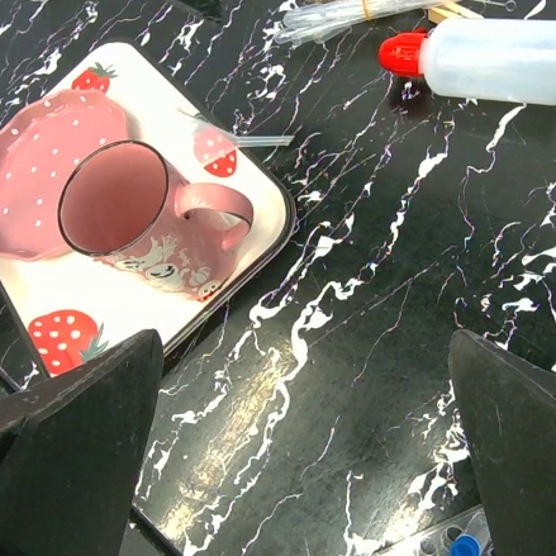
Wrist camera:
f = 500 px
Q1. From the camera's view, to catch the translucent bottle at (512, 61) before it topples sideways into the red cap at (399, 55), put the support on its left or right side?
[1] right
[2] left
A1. 2

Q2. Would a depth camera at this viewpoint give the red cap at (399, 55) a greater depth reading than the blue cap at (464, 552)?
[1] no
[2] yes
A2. 2

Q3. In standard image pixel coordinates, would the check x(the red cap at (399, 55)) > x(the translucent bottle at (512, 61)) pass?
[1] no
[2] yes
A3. 1

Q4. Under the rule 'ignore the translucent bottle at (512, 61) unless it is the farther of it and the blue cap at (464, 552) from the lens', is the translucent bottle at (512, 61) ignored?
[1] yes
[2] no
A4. 2

